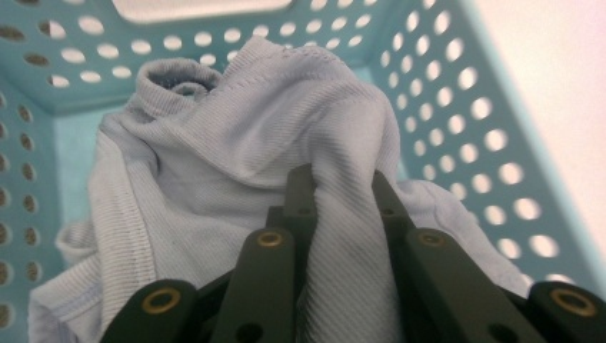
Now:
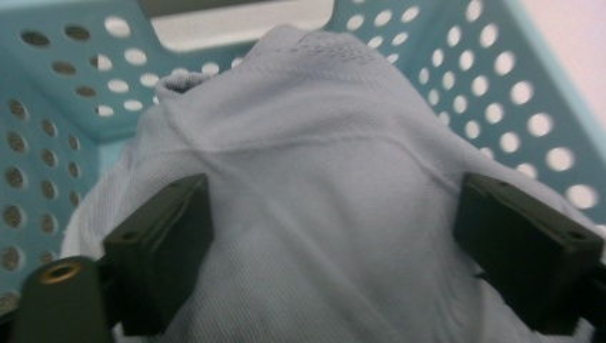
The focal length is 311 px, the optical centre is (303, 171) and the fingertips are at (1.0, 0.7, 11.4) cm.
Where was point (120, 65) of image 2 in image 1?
[75, 33]
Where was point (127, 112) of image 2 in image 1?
[85, 83]
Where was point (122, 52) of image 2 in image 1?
[76, 19]
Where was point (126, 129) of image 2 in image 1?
[84, 101]
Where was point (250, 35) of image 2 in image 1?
[216, 8]
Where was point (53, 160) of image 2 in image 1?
[2, 131]
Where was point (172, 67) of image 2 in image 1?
[131, 38]
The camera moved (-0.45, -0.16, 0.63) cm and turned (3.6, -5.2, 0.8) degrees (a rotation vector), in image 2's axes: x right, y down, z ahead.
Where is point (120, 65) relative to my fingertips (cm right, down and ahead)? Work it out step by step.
Match in image 1: (75, 33)
Lens distortion: small
Without the rotation = (75, 33) rotated by (-3.6, 5.2, -0.8) degrees = (119, 66)
Shift in x = 119 - 120 = -1 px, too small to triangulate
Estimated depth: about 13.8 cm
Right of the camera = (x - centre x) * depth / focal length = (120 - 303) * 13.8 / 311 = -8.1 cm
Down from the camera = (y - centre y) * depth / focal length = (65 - 171) * 13.8 / 311 = -4.7 cm
Offset = (right, down, depth) - fingertips = (-8.1, -4.7, 13.8) - (1.0, 0.7, 11.4) = (-9.1, -5.4, 2.4) cm
If I closed now, would that point be between the fingertips? no
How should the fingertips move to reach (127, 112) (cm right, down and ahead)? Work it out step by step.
Match in image 1: (85, 83)
Lens distortion: small
Without the rotation = (85, 83) rotated by (-3.6, 5.2, -0.8) degrees = (126, 111)
Shift in x = 126 - 127 = -1 px, too small to triangulate
Estimated depth: about 16.4 cm
Right of the camera = (x - centre x) * depth / focal length = (127 - 303) * 16.4 / 311 = -9.3 cm
Down from the camera = (y - centre y) * depth / focal length = (112 - 171) * 16.4 / 311 = -3.1 cm
Offset = (right, down, depth) - fingertips = (-9.3, -3.1, 16.4) - (1.0, 0.7, 11.4) = (-10.3, -3.8, 5.0) cm
If I closed now, would that point be between the fingertips? no
